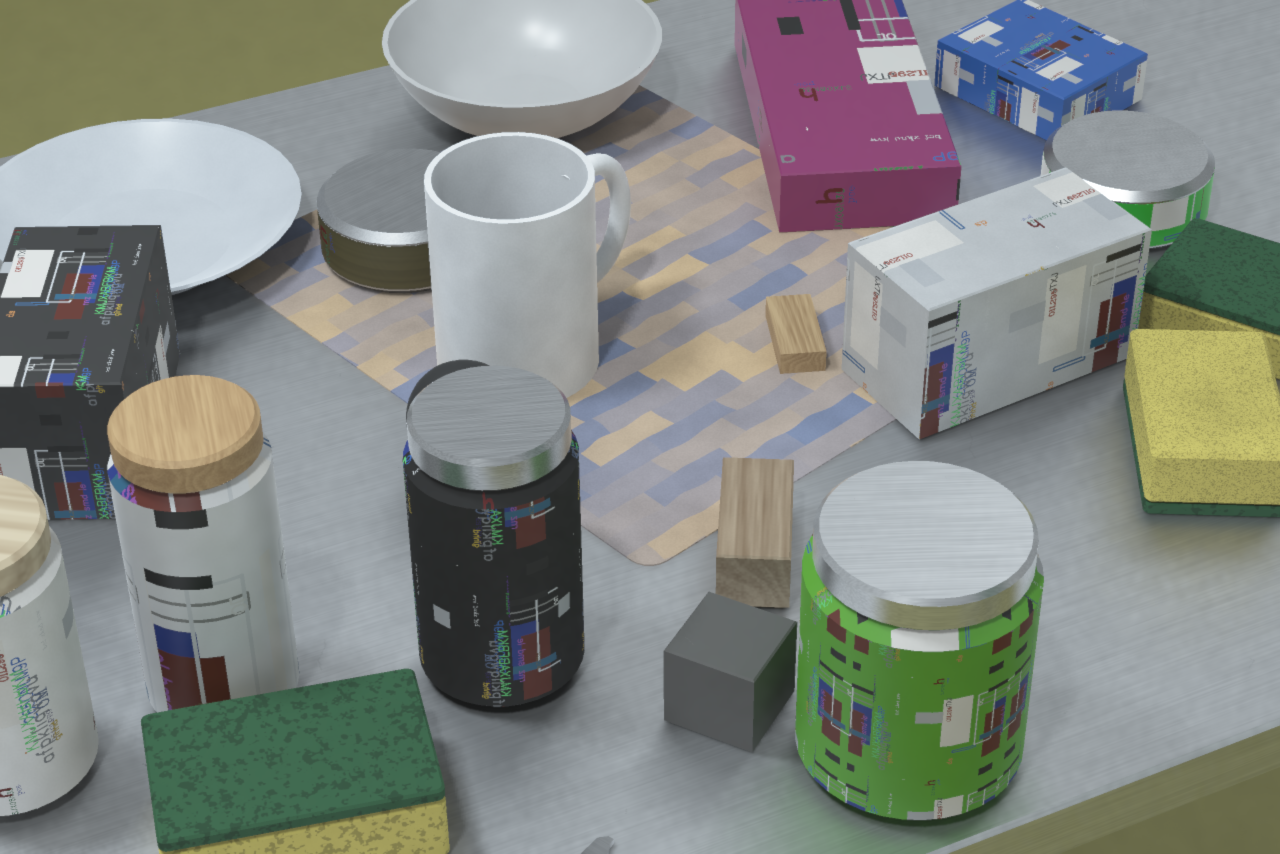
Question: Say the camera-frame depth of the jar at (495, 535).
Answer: 0.925 meters

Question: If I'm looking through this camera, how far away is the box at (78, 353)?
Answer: 1.052 meters

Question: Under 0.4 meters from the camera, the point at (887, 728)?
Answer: no

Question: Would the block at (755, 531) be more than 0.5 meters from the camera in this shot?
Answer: yes

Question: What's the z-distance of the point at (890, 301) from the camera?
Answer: 1.101 meters

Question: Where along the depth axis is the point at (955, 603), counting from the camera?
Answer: 0.869 meters

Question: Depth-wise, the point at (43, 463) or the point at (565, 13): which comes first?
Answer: the point at (43, 463)

